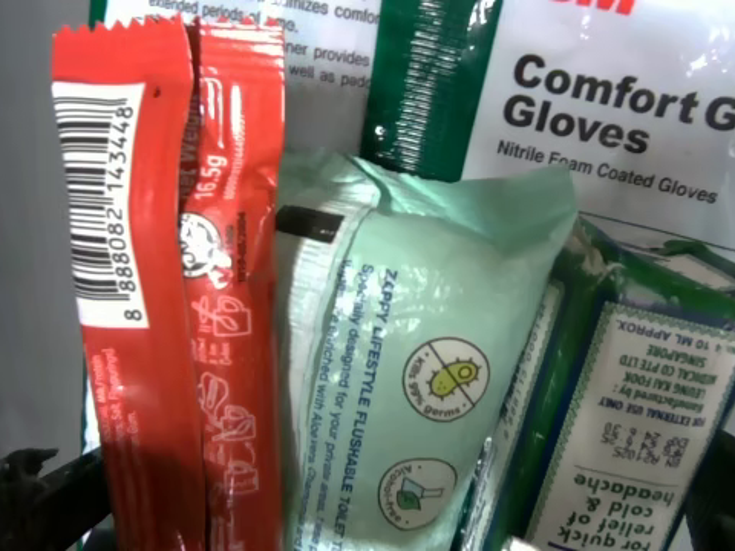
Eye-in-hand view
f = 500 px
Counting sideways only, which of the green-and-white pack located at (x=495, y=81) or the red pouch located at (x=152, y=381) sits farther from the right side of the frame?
The red pouch
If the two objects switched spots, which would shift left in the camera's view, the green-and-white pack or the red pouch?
The green-and-white pack
